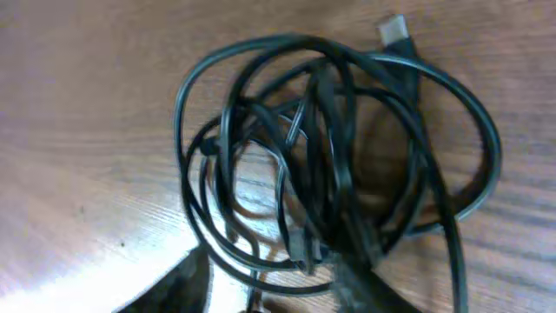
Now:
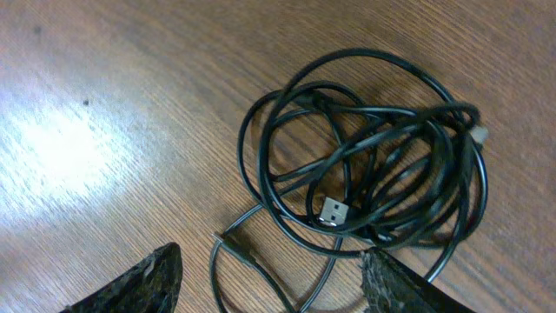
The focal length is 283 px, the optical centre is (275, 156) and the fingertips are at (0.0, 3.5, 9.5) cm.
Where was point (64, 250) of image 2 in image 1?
out of view
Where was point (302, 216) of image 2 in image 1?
[285, 261]
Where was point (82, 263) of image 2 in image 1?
out of view
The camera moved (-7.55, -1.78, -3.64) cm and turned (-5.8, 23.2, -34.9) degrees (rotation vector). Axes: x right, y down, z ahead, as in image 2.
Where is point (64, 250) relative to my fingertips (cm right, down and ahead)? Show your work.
In image 1: out of view, so can't triangulate
Depth by eye ≈ 18.8 cm
Right of the camera ≈ -14.2 cm
Down from the camera ≈ 6.4 cm
From the fingertips = (right, down, depth) - fingertips = (-14.2, 6.4, 18.8) - (0.0, 3.5, 9.5) = (-14.2, 2.9, 9.3) cm
Between the fingers? no
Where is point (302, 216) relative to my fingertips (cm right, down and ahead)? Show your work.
In image 1: (285, 261)
Lens distortion: small
Corrected for the turn = (285, 261) rotated by (5.8, -23.2, 34.9) degrees = (113, 190)
Disparity in x = 113 - 302 = -189 px
Pixels from centre = 113 - 275 = -162 px
Depth = (focal length · move right - pixels from centre · move ahead) / disparity = (283 · (-7.55) - (-162) · (-3.64)) / (-189) = (-2136.65 - 589.68) / (-189) = -2726.33 / (-189) = 14.4 cm
Right of the camera = (x - centre x) · depth / focal length = (302 - 275) · 14.4 / 283 = 1.4 cm
Down from the camera = (y - centre y) · depth / focal length = (216 - 156) · 14.4 / 283 = 3.1 cm
From the fingertips = (right, down, depth) - fingertips = (1.4, 3.1, 14.4) - (0.0, 3.5, 9.5) = (1.4, -0.4, 4.9) cm
Between the fingers? no
